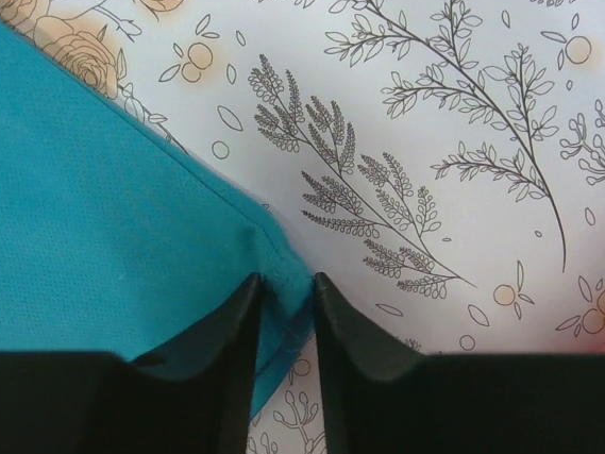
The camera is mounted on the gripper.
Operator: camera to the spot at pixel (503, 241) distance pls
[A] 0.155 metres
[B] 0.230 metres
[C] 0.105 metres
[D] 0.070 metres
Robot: A
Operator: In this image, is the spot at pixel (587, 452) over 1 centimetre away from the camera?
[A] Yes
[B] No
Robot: A
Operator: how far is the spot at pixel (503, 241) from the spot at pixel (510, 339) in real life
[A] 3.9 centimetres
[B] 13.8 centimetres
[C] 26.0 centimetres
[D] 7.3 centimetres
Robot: A
